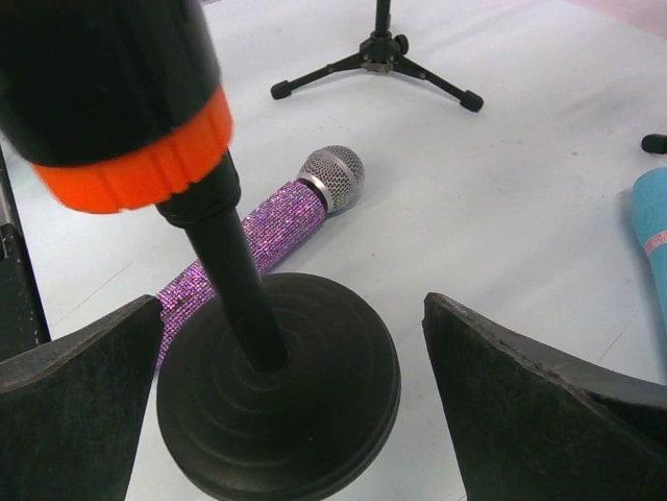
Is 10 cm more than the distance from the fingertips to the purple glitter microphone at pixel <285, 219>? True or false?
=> False
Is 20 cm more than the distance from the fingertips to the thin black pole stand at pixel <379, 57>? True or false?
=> False
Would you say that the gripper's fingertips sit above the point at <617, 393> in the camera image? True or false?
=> True
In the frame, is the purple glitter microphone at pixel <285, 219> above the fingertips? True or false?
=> True
